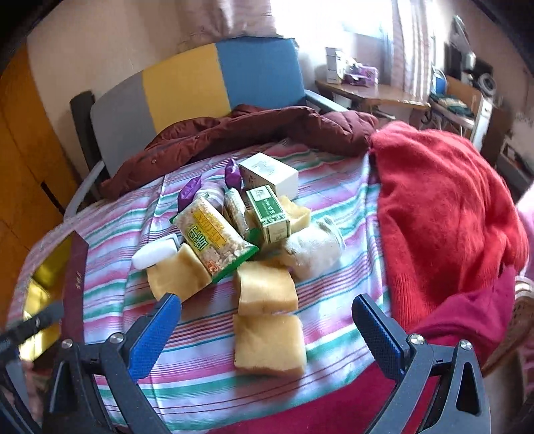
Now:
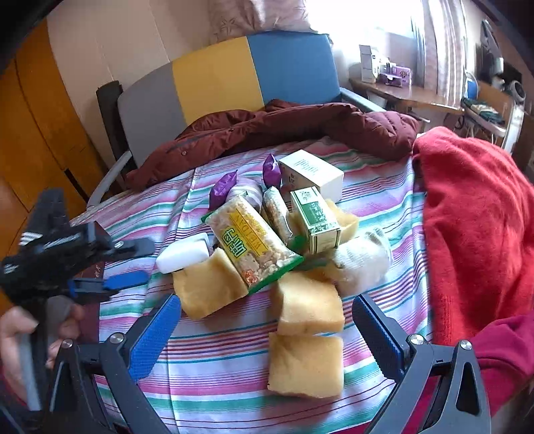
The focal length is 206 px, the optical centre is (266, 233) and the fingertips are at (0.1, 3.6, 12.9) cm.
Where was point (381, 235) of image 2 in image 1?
[330, 223]
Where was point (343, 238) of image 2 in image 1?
[295, 228]
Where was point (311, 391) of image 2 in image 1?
[275, 364]
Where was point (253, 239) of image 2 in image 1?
[214, 234]
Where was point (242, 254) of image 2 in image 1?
[205, 248]
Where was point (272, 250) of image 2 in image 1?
[230, 242]
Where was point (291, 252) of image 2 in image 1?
[246, 243]
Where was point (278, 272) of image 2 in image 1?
[237, 261]
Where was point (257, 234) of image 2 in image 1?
[216, 229]
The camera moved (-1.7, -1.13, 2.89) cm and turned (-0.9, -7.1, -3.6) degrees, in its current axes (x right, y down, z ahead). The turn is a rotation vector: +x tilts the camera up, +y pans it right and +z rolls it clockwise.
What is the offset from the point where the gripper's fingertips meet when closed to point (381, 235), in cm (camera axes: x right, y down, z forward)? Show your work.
Same point in image 1: (330, 223)
Lens distortion: too large to triangulate
Depth ≈ 19.7 cm
Right of the camera ≈ 12.4 cm
Down from the camera ≈ 0.2 cm
From the fingertips = (right, down, depth) - fingertips = (12.4, 0.2, 19.7) - (0.1, 3.6, 12.9) = (12.3, -3.4, 6.8) cm
Between the fingers? no
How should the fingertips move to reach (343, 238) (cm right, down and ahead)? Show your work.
Same point in image 1: (295, 228)
Lens distortion: too large to triangulate
Depth ≈ 21.5 cm
Right of the camera ≈ 8.5 cm
Down from the camera ≈ 0.5 cm
From the fingertips = (right, down, depth) - fingertips = (8.5, 0.5, 21.5) - (0.1, 3.6, 12.9) = (8.4, -3.1, 8.6) cm
Between the fingers? no
